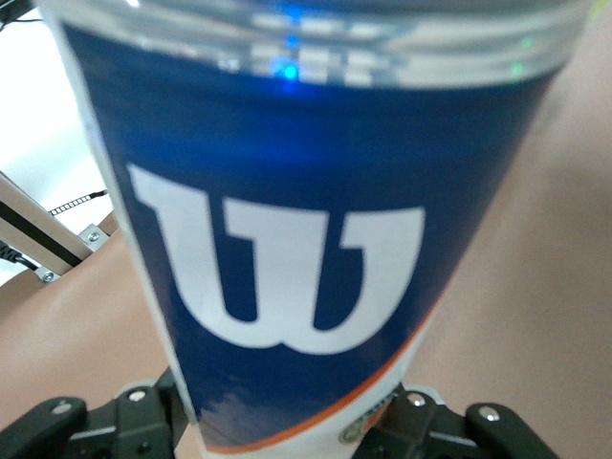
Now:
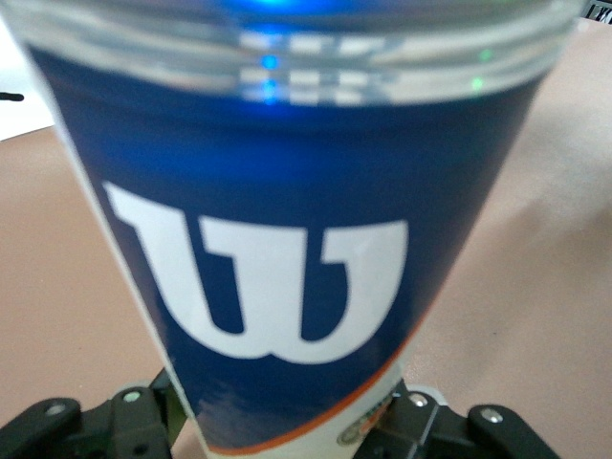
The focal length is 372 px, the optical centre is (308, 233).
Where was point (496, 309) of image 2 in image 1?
[544, 287]
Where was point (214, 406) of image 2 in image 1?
on the gripper
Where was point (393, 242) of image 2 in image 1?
moved
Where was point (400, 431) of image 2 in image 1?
on the gripper
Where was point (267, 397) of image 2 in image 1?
moved
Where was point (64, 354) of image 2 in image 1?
hidden
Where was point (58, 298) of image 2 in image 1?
hidden
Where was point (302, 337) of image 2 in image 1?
moved
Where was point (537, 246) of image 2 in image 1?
[569, 215]
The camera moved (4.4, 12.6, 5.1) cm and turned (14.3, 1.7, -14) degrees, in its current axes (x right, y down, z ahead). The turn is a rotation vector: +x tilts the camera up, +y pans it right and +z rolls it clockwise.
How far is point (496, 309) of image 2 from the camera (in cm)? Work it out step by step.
In image 1: (544, 287)
Lens distortion: small
Corrected for the turn = (544, 287) rotated by (-14.3, -1.7, 14) degrees = (516, 445)
Disparity in y = 445 - 309 = 136 px
Pixels from centre = 445 - 233 = 212 px
Depth = (focal length × move down - pixels from centre × move ahead) / disparity = (372 × 12.6 - 212 × 5.1) / 136 = (4687.2 - 1081.2) / 136 = 3606 / 136 = 26.5 cm
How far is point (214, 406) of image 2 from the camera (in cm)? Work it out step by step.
In image 1: it moves with the camera, so can't triangulate
Depth ≈ 7.4 cm
